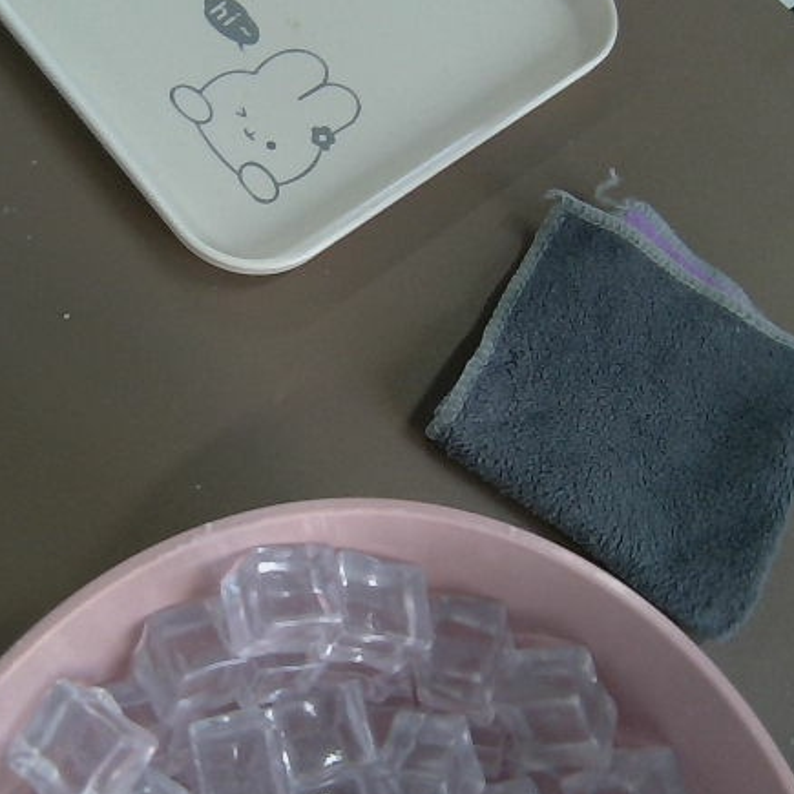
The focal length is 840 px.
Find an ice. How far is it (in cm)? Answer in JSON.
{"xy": [79, 754], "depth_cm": 18.8}
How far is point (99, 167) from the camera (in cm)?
31.0
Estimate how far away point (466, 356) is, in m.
0.31
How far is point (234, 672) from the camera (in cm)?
20.4
